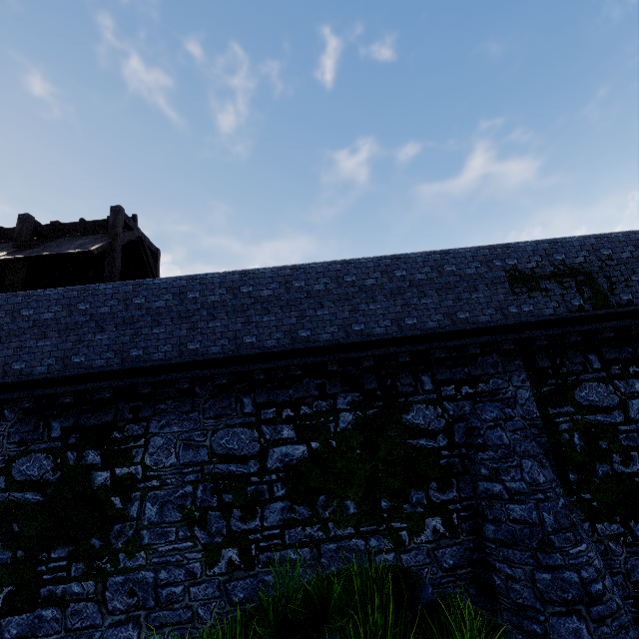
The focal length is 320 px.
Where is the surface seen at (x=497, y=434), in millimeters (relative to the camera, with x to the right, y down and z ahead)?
(4476, 2896, 8023)

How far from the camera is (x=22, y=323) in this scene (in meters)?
8.70

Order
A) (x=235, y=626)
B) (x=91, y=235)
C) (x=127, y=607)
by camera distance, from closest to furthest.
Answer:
(x=235, y=626) < (x=127, y=607) < (x=91, y=235)

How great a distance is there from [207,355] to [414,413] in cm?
582

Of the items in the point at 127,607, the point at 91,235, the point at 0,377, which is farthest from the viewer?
the point at 91,235

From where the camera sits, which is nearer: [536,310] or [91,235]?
[536,310]

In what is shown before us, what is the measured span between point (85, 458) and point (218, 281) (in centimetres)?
569

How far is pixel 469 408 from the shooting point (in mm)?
8766

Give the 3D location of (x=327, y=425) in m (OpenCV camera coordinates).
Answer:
(0.23, 2.85, 8.55)

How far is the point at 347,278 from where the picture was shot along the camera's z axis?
30.6 feet

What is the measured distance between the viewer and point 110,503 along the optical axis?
7891 mm

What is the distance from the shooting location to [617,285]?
31.0 feet

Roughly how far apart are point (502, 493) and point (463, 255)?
640 cm

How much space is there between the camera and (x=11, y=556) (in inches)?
296

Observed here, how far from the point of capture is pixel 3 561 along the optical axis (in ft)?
24.6

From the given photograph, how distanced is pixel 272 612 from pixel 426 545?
16.1 feet

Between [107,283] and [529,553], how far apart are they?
1235 centimetres

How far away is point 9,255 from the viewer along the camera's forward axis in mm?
9719

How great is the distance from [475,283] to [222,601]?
10378 mm

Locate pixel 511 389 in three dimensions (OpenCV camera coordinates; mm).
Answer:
(5386, 1972, 8953)

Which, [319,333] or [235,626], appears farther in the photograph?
[319,333]

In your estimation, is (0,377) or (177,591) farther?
(0,377)

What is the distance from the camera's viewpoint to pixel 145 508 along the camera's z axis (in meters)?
7.88
